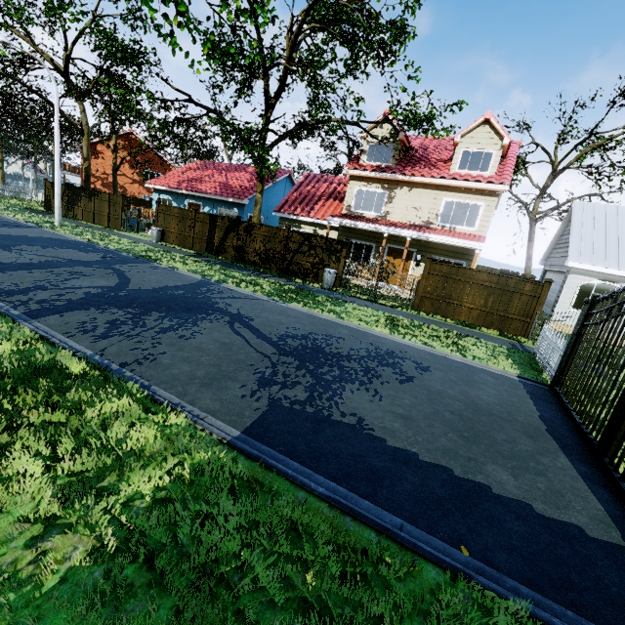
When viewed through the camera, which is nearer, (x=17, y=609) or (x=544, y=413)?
(x=17, y=609)

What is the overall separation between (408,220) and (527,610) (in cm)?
1703

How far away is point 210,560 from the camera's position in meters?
2.41

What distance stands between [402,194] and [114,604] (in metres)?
18.6

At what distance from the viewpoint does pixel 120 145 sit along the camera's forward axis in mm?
37531

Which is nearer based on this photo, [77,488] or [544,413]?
[77,488]

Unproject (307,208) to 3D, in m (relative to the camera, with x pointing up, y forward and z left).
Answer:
(6.98, 20.98, 0.36)

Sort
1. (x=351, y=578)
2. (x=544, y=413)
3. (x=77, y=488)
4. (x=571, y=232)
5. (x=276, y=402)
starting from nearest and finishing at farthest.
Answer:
(x=351, y=578), (x=77, y=488), (x=276, y=402), (x=544, y=413), (x=571, y=232)

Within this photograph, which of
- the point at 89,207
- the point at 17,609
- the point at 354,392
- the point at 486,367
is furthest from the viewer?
the point at 89,207

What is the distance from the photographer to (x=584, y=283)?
14.7 m

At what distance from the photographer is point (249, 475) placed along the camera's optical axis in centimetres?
342

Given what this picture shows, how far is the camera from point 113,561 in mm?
2391

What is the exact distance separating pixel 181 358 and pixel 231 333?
1848 mm

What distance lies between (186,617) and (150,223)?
74.8ft

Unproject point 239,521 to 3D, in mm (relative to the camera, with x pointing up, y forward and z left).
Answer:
(-1945, 2902, 676)

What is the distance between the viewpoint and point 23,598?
2.03 meters

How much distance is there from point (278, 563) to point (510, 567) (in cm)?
233

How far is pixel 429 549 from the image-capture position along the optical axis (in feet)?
9.96

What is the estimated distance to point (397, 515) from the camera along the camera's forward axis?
3426mm

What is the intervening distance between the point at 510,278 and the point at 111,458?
45.3ft

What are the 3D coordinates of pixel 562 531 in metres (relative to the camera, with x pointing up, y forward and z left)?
(-2.53, 3.60, -2.89)

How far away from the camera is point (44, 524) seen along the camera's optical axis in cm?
253
